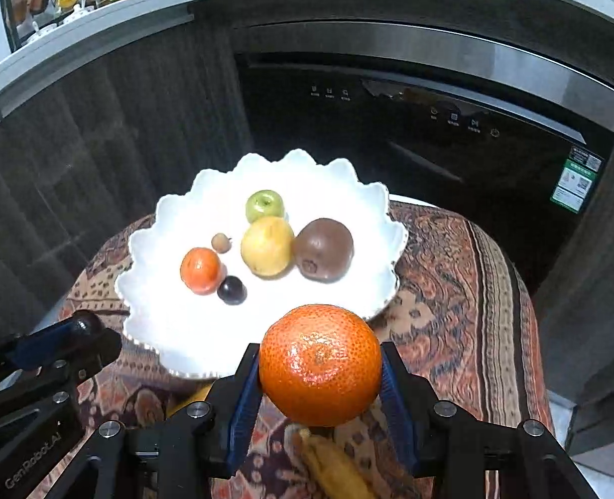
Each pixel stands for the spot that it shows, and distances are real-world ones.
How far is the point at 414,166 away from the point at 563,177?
0.721ft

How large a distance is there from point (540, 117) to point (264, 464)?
1.476ft

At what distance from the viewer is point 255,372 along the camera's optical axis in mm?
98

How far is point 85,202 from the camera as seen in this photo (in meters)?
0.409

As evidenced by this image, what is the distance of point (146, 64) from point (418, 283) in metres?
0.520

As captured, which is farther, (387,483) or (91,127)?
(91,127)

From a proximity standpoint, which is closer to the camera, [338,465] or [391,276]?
[338,465]

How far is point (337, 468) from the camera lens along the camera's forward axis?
0.585 ft

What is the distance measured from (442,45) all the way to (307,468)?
17.48 inches

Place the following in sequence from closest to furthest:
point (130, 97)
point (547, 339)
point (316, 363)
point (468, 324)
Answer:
1. point (316, 363)
2. point (468, 324)
3. point (130, 97)
4. point (547, 339)

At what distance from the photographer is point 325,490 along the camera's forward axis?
170mm

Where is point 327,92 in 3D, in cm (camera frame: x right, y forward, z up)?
(2.8, 43.1, 24.0)

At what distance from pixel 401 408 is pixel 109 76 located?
53.6 centimetres

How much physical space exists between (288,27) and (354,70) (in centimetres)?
12.4

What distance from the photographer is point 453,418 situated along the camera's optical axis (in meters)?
0.064

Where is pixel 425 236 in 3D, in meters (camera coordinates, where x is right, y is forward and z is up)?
(0.138, 0.345, 0.016)

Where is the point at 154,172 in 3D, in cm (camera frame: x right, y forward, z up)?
(-27.7, 50.4, 14.3)

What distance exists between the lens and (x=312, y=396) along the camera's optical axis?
0.294ft

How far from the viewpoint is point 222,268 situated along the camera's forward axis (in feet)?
1.119

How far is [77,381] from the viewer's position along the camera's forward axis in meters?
0.101

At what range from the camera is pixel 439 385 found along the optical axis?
0.229 metres

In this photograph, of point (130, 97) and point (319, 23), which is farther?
point (130, 97)

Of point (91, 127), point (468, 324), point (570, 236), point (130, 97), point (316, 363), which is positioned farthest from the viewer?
point (130, 97)
